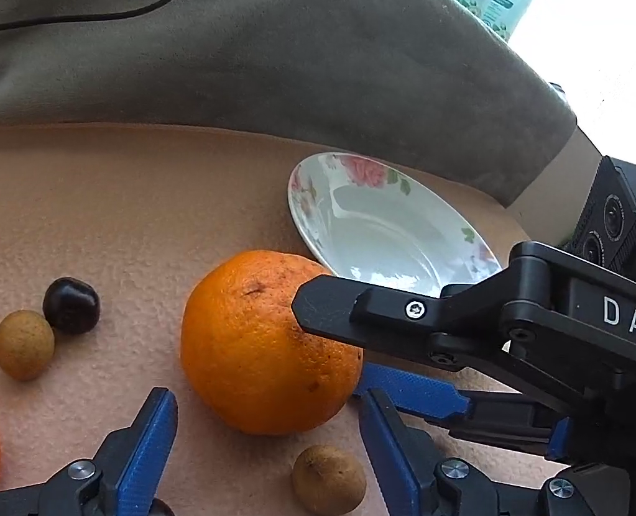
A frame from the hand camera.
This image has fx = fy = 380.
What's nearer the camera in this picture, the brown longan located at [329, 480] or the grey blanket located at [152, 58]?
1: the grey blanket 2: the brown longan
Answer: 2
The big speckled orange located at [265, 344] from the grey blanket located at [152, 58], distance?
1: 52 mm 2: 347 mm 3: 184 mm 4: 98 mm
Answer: 3
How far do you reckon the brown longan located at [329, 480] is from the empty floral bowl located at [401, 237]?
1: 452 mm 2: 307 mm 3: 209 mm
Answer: 3
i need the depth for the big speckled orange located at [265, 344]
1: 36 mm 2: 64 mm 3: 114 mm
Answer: 3
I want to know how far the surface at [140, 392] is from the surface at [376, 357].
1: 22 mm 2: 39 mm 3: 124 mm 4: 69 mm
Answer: 3
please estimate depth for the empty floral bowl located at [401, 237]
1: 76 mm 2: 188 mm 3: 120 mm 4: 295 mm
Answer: 4
